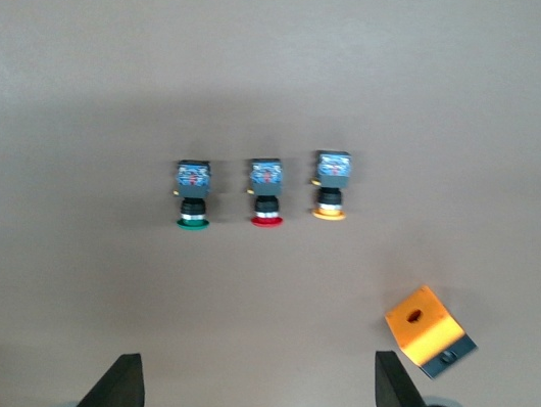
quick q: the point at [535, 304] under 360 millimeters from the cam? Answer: no
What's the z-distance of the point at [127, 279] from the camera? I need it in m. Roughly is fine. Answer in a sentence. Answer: The point at [127, 279] has a depth from the camera of 0.51 meters.
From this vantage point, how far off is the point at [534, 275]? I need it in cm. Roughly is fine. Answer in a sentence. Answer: The z-distance from the camera to the point at [534, 275] is 52 centimeters.
